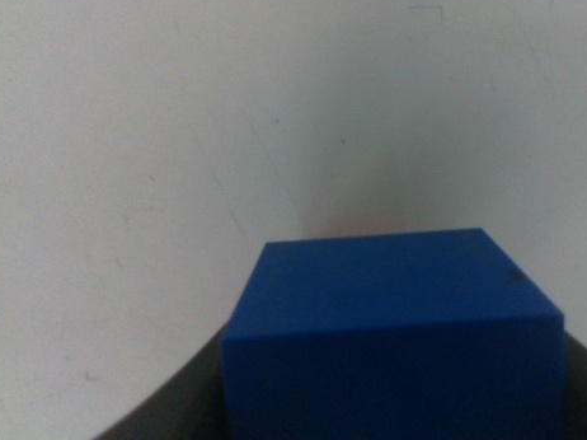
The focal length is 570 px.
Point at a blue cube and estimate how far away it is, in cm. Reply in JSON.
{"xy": [390, 332], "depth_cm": 11.7}
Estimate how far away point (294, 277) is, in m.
0.152
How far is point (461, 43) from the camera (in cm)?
25.3
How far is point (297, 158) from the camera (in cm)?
25.0
